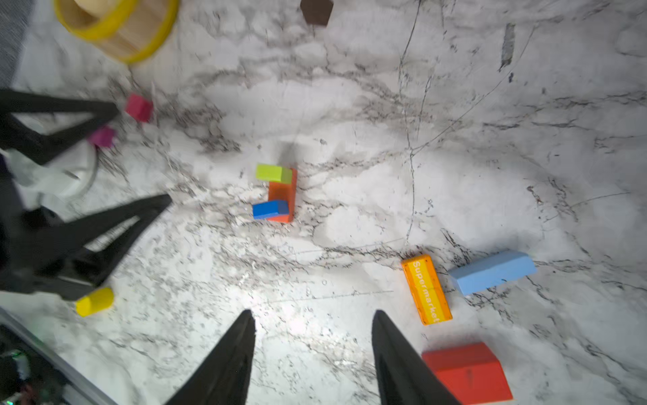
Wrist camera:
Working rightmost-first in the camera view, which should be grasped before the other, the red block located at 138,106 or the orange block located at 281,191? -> the orange block
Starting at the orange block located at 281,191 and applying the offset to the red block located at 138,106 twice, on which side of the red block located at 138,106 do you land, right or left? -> left
